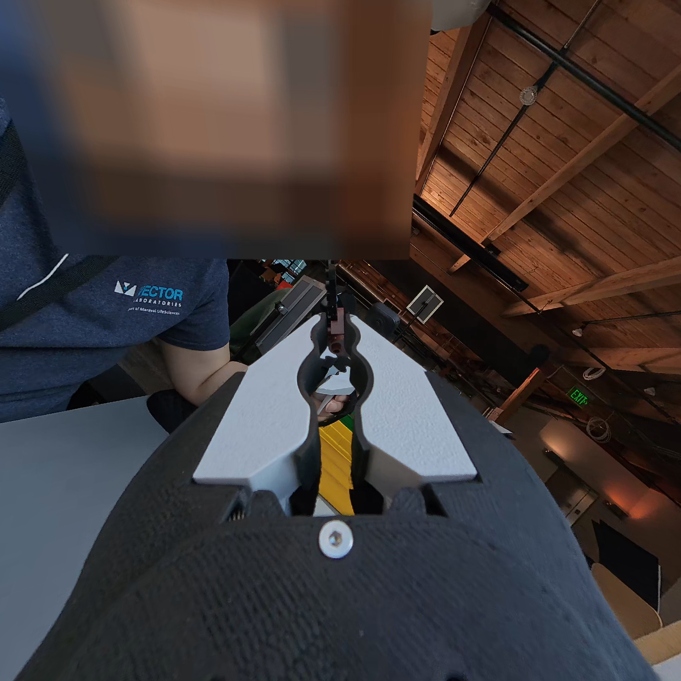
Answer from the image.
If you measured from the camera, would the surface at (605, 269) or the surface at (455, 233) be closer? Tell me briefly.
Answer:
The surface at (605, 269) is closest.
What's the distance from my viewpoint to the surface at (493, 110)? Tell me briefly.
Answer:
The camera is 2.61 m from the surface at (493, 110).
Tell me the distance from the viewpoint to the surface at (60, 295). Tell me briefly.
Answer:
Estimated at 0.27 m.
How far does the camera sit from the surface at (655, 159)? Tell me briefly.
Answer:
Close to 2.08 m.
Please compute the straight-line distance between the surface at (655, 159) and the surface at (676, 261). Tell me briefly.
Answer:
roughly 0.95 m
